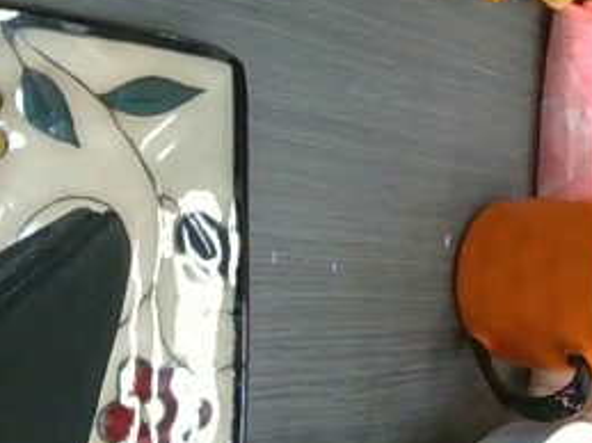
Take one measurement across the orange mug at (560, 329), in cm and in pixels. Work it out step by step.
Physical size ≈ 10.1 cm
Edges: (560, 199), (560, 419)
Apparent size = 419 - 199 = 220 px
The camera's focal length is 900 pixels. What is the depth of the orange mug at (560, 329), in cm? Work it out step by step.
Depth = focal length * physical size / apparent size = 900 * 10.1 / 220 = 41.3 cm
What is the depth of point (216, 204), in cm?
31.7
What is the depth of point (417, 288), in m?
0.425
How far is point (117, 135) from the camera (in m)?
0.293
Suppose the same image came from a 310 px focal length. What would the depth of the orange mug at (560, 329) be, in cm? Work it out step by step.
Depth = focal length * physical size / apparent size = 310 * 10.1 / 220 = 14.2 cm
